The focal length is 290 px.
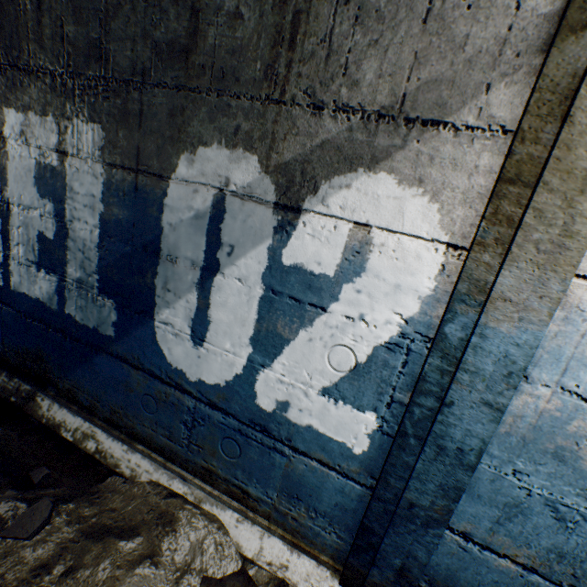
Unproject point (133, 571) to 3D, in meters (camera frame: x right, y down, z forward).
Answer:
(-0.64, 1.12, 1.18)

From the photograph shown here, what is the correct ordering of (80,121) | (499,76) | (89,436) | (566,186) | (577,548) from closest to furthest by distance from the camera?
(566,186)
(499,76)
(577,548)
(80,121)
(89,436)

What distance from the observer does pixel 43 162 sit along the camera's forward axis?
151 cm

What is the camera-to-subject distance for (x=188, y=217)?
49.3 inches

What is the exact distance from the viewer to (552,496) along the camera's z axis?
0.95 metres

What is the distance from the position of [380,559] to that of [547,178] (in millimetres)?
1432

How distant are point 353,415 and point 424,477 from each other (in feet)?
1.00

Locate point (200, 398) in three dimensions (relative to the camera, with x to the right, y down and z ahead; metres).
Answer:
(-0.45, 0.51, 1.42)

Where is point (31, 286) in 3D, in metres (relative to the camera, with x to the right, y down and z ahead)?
(-1.55, -0.04, 1.74)

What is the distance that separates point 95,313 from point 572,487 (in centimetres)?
211

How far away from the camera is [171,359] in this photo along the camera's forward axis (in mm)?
1438

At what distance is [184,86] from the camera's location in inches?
45.2

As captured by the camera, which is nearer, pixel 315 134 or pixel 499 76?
pixel 499 76

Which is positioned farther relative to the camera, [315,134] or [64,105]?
[64,105]

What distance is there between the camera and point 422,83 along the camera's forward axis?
2.85 ft

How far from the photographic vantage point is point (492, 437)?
979 millimetres

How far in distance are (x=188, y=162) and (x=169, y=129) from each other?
16 centimetres

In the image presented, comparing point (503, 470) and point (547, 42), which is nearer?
point (547, 42)

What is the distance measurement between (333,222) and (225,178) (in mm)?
474

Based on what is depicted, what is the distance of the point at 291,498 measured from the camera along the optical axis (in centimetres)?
133

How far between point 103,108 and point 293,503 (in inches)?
77.6

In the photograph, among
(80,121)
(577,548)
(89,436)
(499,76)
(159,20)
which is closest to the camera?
(499,76)

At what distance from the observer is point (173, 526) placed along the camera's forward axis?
1.35m
